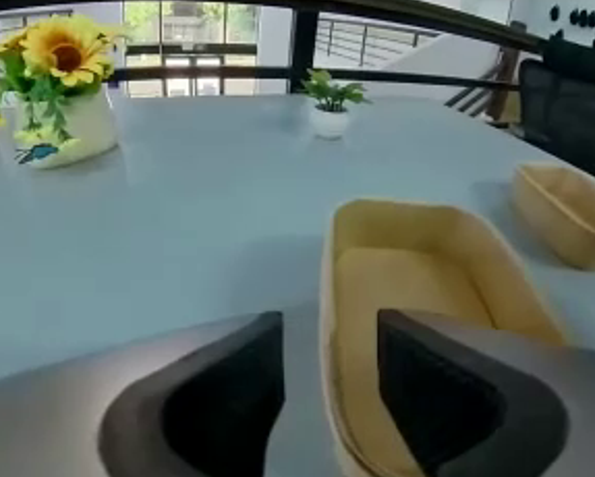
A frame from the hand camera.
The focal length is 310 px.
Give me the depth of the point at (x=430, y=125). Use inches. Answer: 22.1 in.
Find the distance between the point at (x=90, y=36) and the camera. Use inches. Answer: 10.4 in.
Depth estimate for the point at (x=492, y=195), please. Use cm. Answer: 34.9 cm.
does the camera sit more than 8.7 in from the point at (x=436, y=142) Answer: Yes.
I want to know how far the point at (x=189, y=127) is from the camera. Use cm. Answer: 44.6 cm.
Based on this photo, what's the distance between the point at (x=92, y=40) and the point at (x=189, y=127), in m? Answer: 0.194 m.
